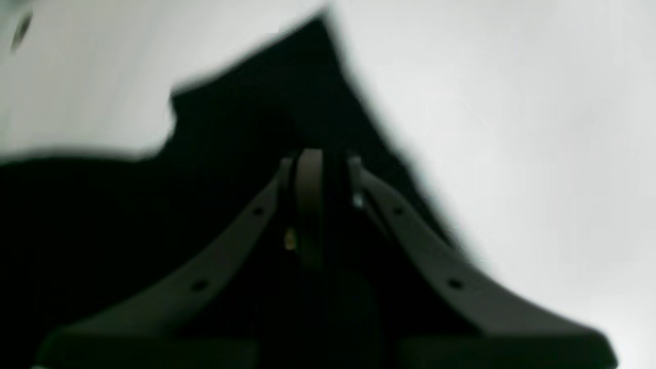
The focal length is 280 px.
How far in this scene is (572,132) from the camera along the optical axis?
172 millimetres

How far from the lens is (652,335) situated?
15.3cm

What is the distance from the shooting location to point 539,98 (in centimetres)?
17.8

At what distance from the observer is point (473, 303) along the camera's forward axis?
51mm

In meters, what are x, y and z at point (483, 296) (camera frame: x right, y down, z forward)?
(0.029, 0.021, 0.053)

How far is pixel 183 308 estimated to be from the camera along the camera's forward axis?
0.050 metres

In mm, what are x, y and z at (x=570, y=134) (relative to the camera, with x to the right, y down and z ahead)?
(149, -31, 172)

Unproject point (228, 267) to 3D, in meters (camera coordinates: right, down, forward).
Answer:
(-0.022, 0.018, 0.062)

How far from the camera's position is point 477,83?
0.624 ft

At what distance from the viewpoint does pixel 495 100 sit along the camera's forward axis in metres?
0.187

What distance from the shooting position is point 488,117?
188mm

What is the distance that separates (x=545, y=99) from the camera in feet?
0.579

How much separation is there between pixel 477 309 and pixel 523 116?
177mm
